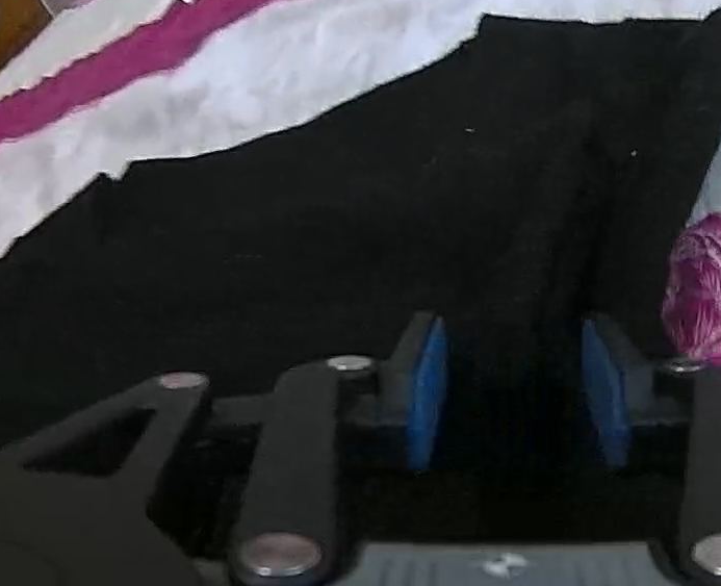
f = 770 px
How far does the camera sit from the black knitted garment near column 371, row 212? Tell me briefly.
Maybe 28.0 centimetres.
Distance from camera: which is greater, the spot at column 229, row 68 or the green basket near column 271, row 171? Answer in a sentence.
There isn't a green basket in this view.
